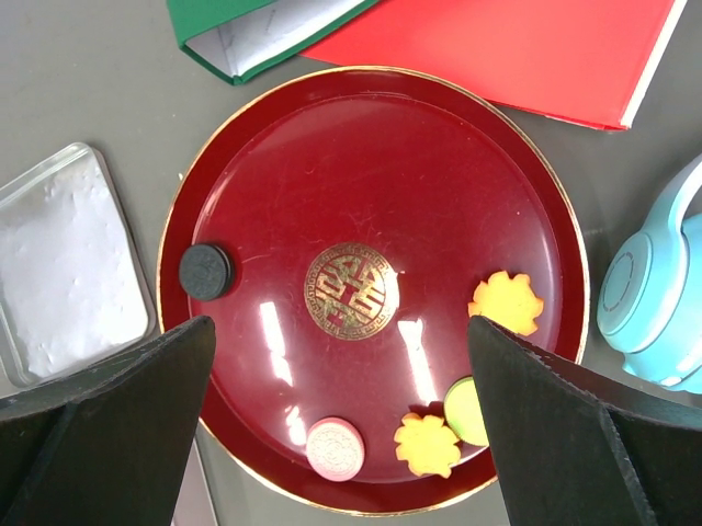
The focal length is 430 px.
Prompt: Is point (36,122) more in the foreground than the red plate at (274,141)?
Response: nope

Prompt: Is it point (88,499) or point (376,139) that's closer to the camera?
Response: point (88,499)

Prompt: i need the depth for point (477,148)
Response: about 28.0 cm

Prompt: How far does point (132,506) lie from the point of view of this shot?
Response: about 9.1 cm

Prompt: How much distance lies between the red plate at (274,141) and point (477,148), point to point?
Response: about 14.8 cm

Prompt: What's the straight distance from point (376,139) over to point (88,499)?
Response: about 26.7 cm

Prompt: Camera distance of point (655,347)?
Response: about 20.0 cm

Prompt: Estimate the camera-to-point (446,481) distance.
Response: about 28.2 cm

